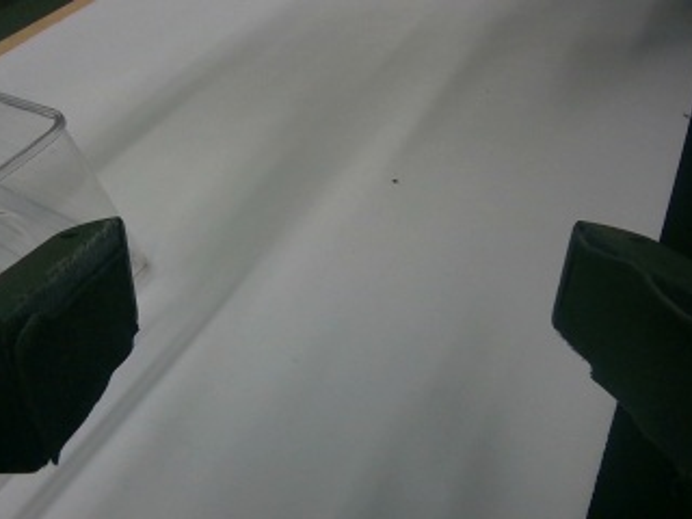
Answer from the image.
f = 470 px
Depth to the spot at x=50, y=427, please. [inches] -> 2.5
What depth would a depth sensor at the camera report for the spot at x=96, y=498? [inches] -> 5.7
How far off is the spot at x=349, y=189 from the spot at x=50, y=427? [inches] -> 7.1
